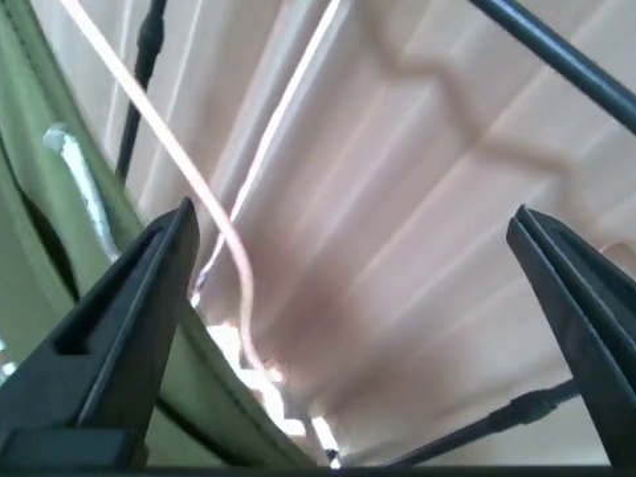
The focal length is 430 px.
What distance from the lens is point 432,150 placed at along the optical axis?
2.002ft

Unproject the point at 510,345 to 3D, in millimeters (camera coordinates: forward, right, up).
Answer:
(702, 318, -176)

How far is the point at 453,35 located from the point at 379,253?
35.7cm

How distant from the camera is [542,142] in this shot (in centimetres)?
53.2

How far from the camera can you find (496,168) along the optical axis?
0.574m

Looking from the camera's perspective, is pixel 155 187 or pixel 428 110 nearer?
pixel 428 110

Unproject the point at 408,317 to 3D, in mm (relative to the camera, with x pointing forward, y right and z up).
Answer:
(790, 167, -145)

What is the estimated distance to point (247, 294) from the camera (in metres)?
1.036

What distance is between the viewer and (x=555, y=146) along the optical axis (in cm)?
52.8

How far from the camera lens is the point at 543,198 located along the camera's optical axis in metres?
0.571

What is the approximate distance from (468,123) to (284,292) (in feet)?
1.789

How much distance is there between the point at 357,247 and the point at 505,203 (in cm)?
26.5

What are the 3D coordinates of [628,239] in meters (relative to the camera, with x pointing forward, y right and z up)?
(0.530, 0.391, -0.001)

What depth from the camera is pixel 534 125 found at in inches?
20.52

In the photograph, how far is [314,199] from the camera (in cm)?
77.3

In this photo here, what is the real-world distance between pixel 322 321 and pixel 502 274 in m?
0.402

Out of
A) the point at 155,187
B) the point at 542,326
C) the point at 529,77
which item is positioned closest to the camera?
the point at 529,77

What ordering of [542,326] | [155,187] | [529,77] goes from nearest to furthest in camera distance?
[529,77] < [542,326] < [155,187]

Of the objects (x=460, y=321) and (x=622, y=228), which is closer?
(x=622, y=228)

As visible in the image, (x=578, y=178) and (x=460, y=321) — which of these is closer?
(x=578, y=178)

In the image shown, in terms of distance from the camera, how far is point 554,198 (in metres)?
0.563

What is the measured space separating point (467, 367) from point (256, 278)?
0.482 meters

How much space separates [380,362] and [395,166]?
435mm
